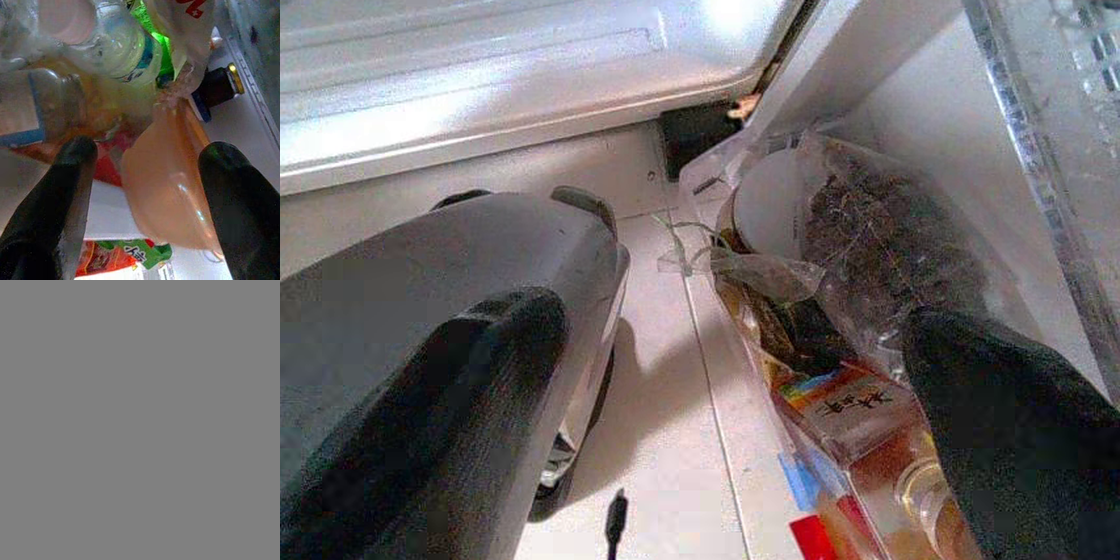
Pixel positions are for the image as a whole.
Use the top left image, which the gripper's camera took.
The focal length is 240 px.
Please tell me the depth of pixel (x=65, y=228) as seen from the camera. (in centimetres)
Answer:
Approx. 6.1 centimetres.
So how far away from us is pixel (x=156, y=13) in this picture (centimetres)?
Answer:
Approx. 24.1 centimetres.
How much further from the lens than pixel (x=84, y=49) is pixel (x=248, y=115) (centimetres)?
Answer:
Approx. 35.2 centimetres.
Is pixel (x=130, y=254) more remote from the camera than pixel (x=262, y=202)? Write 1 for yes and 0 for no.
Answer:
1
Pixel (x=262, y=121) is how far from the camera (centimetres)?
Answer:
Approx. 48.8 centimetres.
